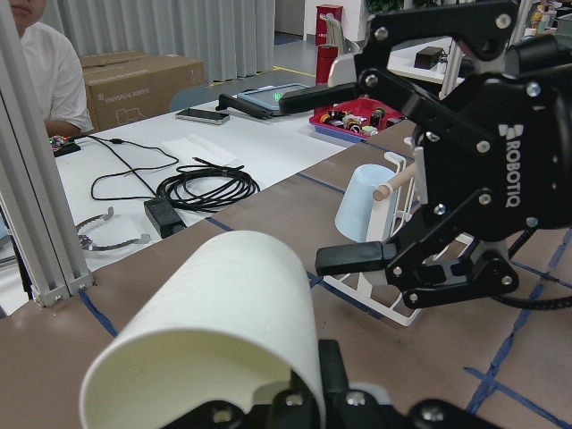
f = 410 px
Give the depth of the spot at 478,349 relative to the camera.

49.2 cm

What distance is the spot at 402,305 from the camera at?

54.5 cm

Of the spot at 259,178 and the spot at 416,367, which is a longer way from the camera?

The spot at 259,178

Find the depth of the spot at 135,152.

110.7 cm

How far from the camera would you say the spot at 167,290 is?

13.6 cm

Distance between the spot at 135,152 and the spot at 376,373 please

89.2 cm

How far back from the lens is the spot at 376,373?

45.8 cm

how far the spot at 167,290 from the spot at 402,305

46.0 cm

